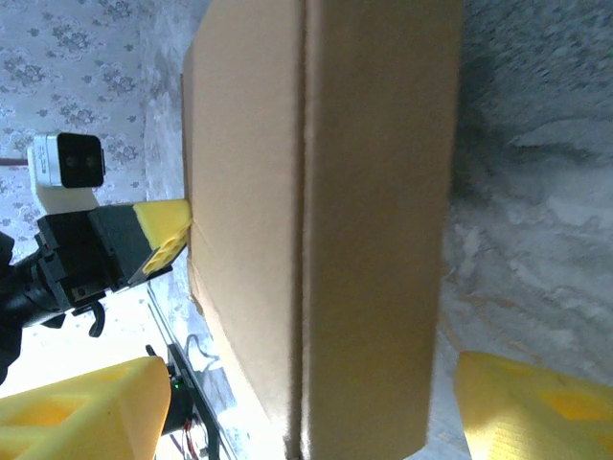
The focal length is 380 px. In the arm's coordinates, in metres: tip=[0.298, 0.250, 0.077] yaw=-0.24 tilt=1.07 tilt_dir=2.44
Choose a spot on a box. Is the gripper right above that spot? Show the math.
Box: at (320, 103)
Where the gripper would land: (312, 372)
Error right in the image: about 0.015 m
Error up in the image: about 0.061 m
Image right, in the arm's axes = (cos(yaw), sin(yaw)) = (cos(-0.24), sin(-0.24)) = (0.971, -0.238)
Image up, in the arm's axes = (-sin(yaw), cos(yaw)) = (0.238, 0.971)
Move = error right * image right + error up * image up = 0.015 * (0.971, -0.238) + 0.061 * (0.238, 0.971) = (0.029, 0.056) m
Goal = tip + move = (0.298, 0.250) + (0.029, 0.056) = (0.327, 0.306) m
Distance to move = sqrt(0.029^2 + 0.056^2) = 0.063 m
Lined up (within 0.02 m)? 0.063 >= 0.02, so no
